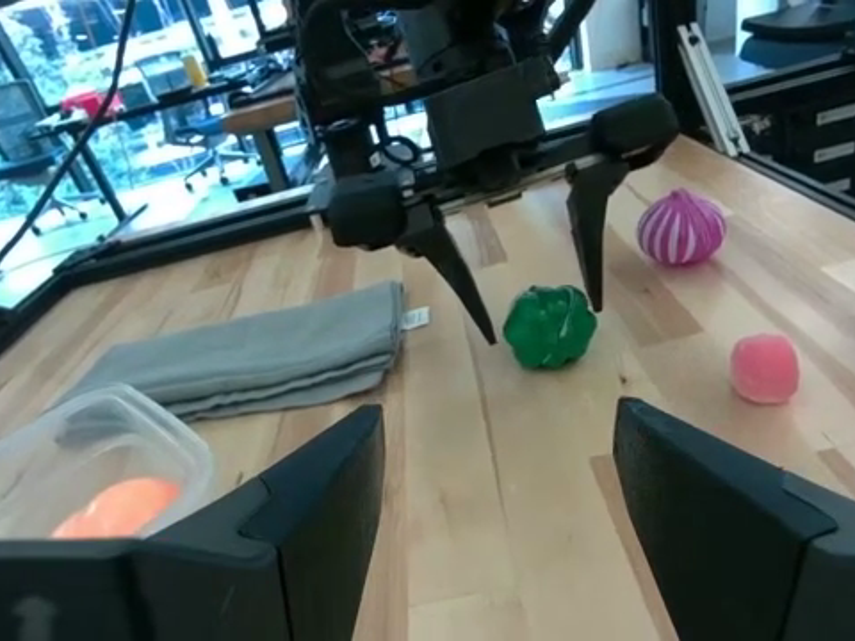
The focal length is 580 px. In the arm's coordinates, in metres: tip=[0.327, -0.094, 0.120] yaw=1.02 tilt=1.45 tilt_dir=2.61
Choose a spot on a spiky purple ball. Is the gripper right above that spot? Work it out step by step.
Spiky purple ball: at (681, 227)
Where the gripper would land: below the image
Error right in the image ~ 0.133 m
Error up in the image ~ 0.276 m
Image right, in the arm's axes = (cos(yaw), sin(yaw)) = (cos(1.02), sin(1.02)) = (0.523, 0.852)
Image up, in the arm's axes = (-sin(yaw), cos(yaw)) = (-0.852, 0.523)
Move = error right * image right + error up * image up = 0.133 * (0.523, 0.852) + 0.276 * (-0.852, 0.523) = (-0.166, 0.258) m
Goal = tip + move = (0.327, -0.094) + (-0.166, 0.258) = (0.161, 0.164) m
Length of the move = sqrt((-0.166)**2 + 0.258**2) = 0.307 m
Lined up (within 0.02 m)? 0.307 >= 0.02, so no
